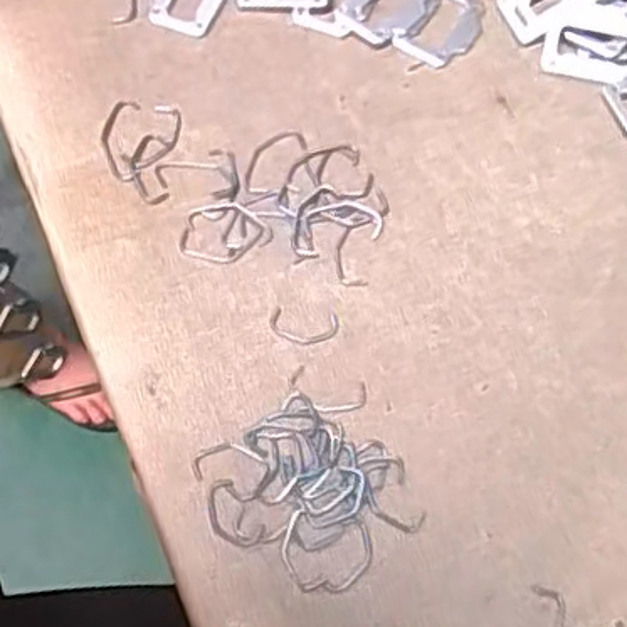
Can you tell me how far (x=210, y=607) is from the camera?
38.6cm

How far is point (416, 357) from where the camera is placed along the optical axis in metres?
0.433

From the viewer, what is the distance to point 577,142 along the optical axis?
0.487 meters

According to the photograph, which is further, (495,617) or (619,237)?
(619,237)

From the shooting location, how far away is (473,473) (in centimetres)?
40.9

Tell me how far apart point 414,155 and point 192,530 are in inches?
8.43

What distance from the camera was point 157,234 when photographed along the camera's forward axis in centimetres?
45.9

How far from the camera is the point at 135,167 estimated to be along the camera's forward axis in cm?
47.3

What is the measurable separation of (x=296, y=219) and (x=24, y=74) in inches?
6.58

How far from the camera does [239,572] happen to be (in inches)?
15.43

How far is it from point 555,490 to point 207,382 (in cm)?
15.9

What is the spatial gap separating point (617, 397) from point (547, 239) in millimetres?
86

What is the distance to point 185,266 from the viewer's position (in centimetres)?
45.2

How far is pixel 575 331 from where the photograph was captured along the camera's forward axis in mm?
439

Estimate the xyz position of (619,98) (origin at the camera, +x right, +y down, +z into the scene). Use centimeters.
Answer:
(16.1, -11.4, 49.4)

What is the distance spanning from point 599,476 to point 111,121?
29.0cm

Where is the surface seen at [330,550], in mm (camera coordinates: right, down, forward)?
(7, 98, 396)

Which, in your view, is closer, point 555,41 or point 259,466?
point 259,466

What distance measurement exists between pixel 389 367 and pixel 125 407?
0.387ft

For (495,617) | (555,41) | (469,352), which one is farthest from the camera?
(555,41)

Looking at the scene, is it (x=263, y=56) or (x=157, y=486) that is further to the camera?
(x=263, y=56)

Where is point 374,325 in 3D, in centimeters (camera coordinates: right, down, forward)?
(2.8, 0.5, 44.1)

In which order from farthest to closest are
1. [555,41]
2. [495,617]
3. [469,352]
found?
1. [555,41]
2. [469,352]
3. [495,617]
